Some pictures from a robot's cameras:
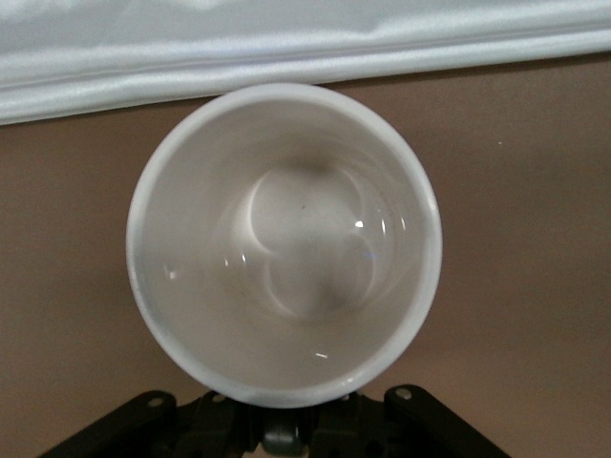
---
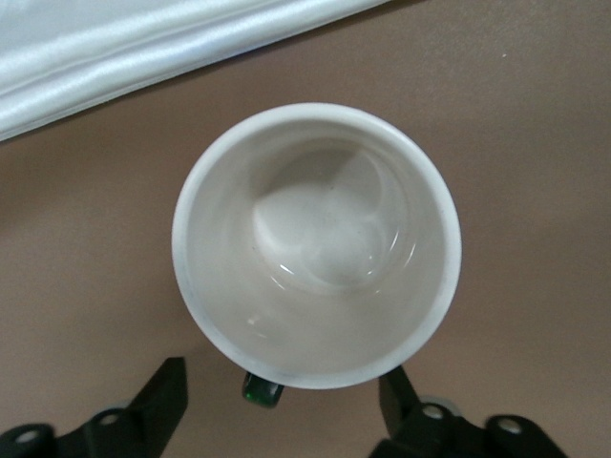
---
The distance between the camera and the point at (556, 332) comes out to 7.8 in.
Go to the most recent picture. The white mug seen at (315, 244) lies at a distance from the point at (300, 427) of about 4.8 in.
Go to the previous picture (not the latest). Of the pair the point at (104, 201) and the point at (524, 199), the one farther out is the point at (104, 201).
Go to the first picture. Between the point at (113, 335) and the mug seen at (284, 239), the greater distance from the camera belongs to the point at (113, 335).
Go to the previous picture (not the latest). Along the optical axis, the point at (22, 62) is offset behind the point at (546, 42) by 1.2 in.
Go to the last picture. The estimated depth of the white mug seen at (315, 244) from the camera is 7.6 in.
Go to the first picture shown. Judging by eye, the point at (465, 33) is 7.2 in from the camera.
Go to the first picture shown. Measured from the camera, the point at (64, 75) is 8.2 in away.
